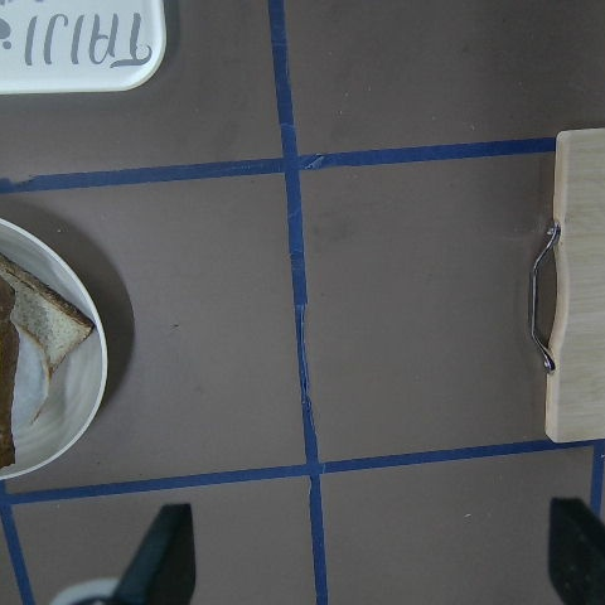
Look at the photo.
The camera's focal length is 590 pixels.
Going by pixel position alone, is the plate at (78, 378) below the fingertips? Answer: No.
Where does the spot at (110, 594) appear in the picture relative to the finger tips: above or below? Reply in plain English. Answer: The spot at (110, 594) appears below the finger tips in the picture.
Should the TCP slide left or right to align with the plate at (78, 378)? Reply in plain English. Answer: To bring the tool in line with the plate at (78, 378), nudge it left.
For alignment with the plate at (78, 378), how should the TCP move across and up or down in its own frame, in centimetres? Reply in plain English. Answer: The alignment correction needed for the plate at (78, 378) in gripper coordinates is 19.2 centimetres to the left and 2.7 centimetres down.
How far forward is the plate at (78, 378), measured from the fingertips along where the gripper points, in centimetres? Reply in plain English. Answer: Measured along the approach axis, the fingertips are short of the plate at (78, 378) by 26.5 centimetres.
